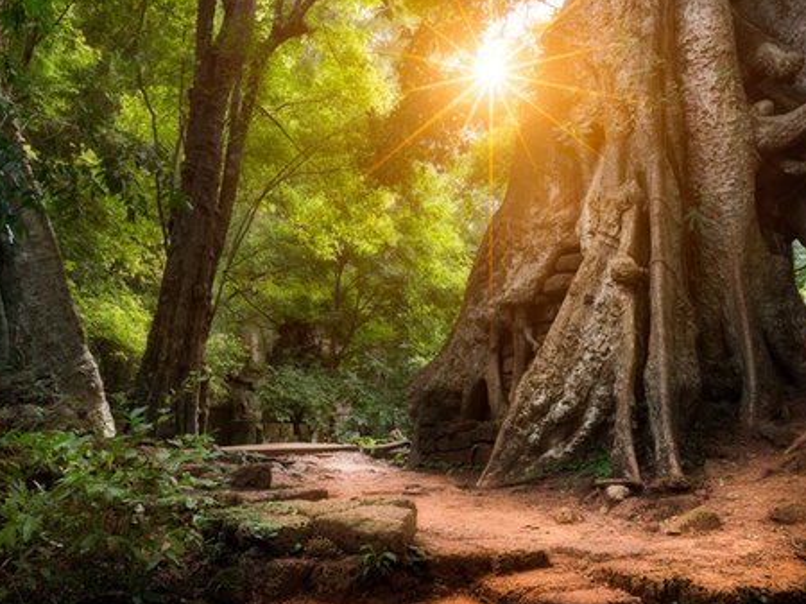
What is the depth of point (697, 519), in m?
3.618
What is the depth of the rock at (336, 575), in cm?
277.2
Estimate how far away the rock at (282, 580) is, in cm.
282.0
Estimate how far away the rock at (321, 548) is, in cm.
298.2
